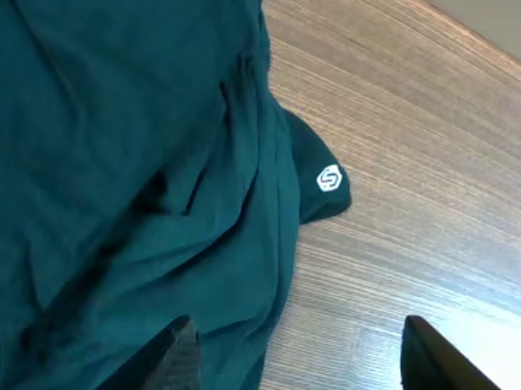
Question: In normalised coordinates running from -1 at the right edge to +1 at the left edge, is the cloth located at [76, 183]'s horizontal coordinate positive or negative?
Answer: positive

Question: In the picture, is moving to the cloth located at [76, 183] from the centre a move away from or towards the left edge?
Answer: towards

